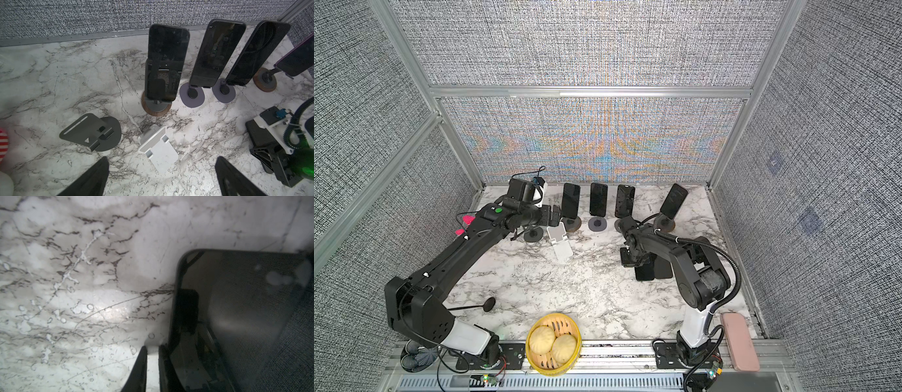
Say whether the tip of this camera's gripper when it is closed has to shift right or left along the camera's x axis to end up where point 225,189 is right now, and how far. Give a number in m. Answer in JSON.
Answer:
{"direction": "right", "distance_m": 0.048}

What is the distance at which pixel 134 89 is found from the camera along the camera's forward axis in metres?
0.339

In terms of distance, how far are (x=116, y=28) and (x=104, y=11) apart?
61mm

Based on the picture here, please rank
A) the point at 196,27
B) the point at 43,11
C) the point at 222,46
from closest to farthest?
the point at 222,46 < the point at 43,11 < the point at 196,27

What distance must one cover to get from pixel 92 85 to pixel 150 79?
0.658 feet

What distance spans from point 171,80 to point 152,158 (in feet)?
0.638

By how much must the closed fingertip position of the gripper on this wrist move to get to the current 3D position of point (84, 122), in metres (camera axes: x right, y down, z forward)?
(-0.135, -0.016, 0.099)

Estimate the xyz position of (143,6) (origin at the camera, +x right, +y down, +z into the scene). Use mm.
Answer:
(-61, -291, 364)

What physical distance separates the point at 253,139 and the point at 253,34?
0.278 meters

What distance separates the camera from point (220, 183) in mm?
85

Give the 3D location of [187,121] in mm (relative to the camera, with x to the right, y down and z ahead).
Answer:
(80, 58, 334)

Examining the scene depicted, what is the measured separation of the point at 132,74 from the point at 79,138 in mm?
213

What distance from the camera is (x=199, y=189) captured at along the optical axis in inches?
11.38

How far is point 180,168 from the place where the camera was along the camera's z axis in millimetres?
296

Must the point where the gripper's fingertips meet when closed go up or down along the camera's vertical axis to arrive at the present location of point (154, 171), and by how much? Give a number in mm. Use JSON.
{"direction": "down", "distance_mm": 123}

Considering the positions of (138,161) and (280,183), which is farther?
(280,183)

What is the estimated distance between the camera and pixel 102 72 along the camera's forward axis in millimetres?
340

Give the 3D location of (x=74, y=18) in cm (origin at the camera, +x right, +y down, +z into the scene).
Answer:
(-27.5, -24.2, 34.6)

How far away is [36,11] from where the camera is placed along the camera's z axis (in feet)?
1.018

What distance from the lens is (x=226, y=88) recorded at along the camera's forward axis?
1.231 ft

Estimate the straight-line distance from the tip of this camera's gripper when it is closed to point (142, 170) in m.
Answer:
0.229

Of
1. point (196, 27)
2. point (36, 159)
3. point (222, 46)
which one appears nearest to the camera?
point (222, 46)

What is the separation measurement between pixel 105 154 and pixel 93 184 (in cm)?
24.4

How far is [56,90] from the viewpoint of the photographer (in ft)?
1.011

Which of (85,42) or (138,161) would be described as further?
(85,42)

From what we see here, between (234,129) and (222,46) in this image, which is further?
(234,129)

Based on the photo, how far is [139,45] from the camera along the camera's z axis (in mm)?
383
